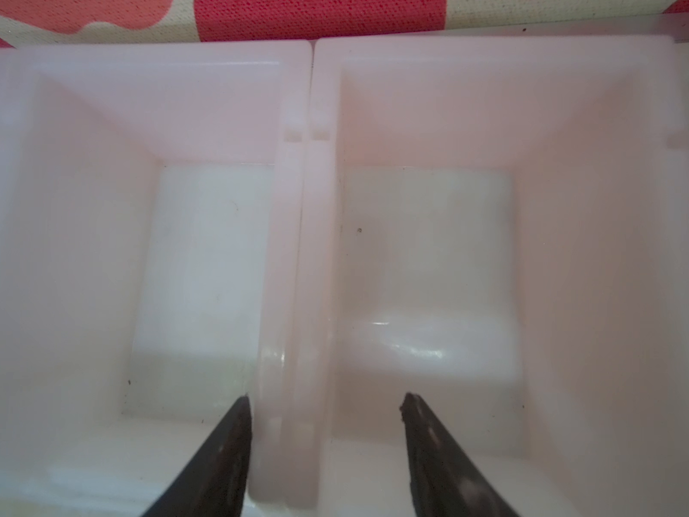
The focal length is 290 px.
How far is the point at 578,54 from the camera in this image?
0.336 ft

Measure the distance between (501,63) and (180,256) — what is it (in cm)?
18.4

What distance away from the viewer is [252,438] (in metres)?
0.087

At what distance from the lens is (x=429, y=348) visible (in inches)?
6.51

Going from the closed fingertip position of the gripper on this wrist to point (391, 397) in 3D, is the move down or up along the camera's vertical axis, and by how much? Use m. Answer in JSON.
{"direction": "down", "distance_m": 0.024}

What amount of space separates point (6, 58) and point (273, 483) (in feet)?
0.594

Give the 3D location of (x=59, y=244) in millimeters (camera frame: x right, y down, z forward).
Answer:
(-128, -6, 121)

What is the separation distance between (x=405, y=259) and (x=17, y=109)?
0.611ft

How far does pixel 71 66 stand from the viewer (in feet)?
0.349

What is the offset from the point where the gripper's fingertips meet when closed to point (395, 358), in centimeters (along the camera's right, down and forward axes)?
(3.5, 0.5, 6.9)

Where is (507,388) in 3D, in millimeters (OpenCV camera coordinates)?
(86, 64, 162)

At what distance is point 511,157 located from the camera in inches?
6.36

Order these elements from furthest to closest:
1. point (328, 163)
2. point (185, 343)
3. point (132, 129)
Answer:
1. point (185, 343)
2. point (132, 129)
3. point (328, 163)

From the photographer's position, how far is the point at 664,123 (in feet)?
0.322

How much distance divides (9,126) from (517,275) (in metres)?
0.244

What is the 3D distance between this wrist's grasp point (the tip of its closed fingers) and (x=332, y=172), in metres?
0.075

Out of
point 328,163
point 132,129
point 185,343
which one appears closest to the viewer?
point 328,163

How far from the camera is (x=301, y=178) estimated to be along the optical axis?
9.9cm

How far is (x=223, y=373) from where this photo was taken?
0.165 m

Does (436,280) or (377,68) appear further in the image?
(436,280)

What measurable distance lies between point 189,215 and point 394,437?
17.0cm

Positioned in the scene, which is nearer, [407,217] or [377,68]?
[377,68]

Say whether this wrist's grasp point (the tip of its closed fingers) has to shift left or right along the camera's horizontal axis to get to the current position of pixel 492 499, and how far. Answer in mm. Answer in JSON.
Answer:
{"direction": "right", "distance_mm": 36}

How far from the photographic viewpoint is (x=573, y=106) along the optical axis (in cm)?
11.8

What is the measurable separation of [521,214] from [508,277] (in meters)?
0.035

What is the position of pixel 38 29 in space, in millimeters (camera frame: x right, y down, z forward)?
(-233, -162, 198)

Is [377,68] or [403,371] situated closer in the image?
[377,68]
